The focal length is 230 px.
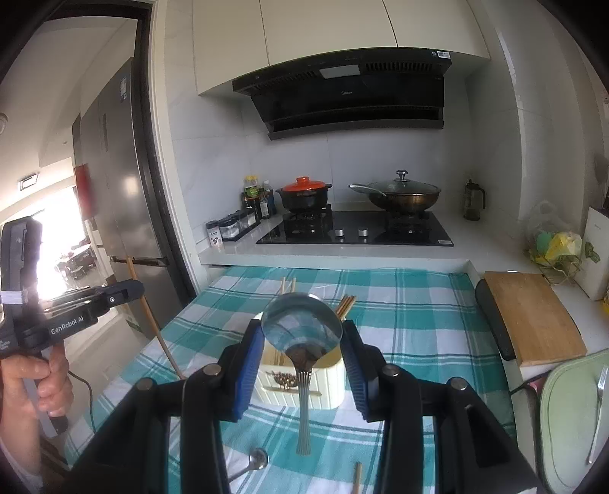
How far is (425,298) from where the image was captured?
1.810ft

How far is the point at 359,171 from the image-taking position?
43.81 inches

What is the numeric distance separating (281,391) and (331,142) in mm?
1138

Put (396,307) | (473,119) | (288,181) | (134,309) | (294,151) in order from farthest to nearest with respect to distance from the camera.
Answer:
(134,309), (288,181), (294,151), (473,119), (396,307)

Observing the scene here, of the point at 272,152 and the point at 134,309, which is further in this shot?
the point at 134,309

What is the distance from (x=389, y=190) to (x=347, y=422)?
0.725m

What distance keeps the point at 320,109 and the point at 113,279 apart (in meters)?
2.049

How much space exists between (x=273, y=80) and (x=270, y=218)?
28.42 inches

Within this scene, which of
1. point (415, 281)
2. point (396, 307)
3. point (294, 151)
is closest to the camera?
point (396, 307)

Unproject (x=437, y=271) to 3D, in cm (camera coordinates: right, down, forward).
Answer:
(42.0, 2.6, 63.4)

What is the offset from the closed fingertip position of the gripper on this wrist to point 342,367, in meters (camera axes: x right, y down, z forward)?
(0.057, 0.109, 0.170)

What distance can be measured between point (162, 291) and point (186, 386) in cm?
124.2

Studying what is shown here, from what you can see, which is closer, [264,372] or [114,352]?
[264,372]

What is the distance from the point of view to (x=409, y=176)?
1033mm

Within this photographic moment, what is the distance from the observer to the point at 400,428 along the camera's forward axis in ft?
0.172

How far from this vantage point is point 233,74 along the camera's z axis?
2.328ft

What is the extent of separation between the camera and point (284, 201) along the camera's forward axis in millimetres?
988

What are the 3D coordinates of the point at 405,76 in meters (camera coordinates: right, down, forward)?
(0.431, -0.765, 0.657)

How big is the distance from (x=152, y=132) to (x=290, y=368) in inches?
36.19

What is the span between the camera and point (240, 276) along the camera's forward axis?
81.6cm

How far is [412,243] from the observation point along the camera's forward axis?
73.3 centimetres

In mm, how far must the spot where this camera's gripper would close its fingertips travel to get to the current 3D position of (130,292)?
174

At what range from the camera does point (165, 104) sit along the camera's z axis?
2.095 ft

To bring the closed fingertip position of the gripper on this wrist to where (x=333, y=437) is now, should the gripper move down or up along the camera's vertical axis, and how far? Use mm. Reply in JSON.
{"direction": "down", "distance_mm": 236}

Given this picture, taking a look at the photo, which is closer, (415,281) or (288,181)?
(415,281)

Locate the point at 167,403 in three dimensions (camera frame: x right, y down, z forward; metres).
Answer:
(-0.050, 0.053, 0.065)

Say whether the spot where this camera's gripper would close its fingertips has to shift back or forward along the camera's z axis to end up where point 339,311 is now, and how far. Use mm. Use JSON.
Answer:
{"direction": "forward", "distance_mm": 247}
